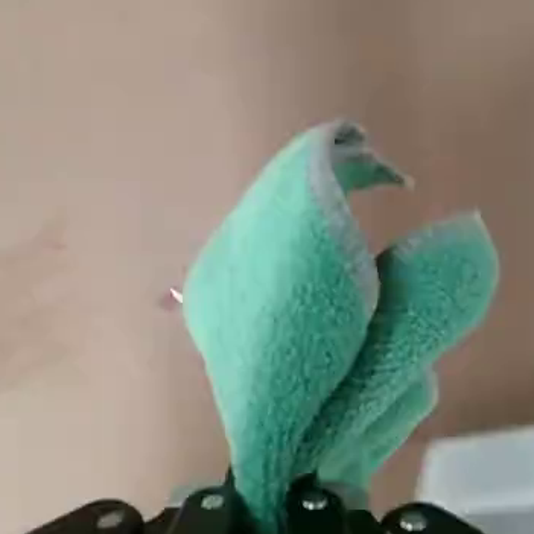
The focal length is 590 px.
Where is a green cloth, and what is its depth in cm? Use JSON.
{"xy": [318, 333], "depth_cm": 12.2}
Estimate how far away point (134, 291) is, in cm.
45.2
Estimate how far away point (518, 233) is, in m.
0.383
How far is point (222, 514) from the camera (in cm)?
10.6
